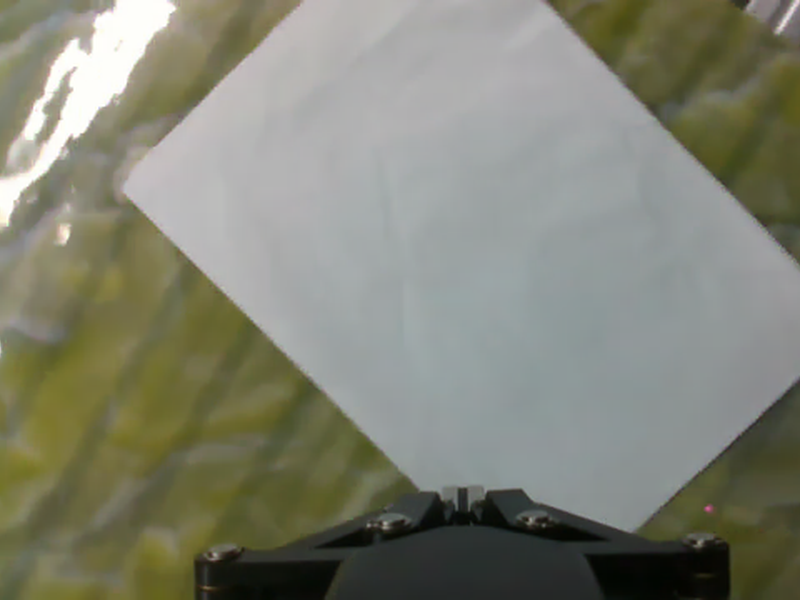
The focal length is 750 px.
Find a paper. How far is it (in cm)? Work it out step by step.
Position in the image: (424, 185)
Opposite edges: (272, 33), (699, 469)
Size in the image = sqrt((699 - 272)^2 + (469 - 33)^2) = 610 px
True size: about 29.8 cm
Distance from the camera = focal length * true size / size in the image = 750 * 29.8 / 610 = 36.6 cm
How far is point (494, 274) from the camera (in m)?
0.37
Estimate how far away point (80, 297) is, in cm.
37.6
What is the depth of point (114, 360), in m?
0.38
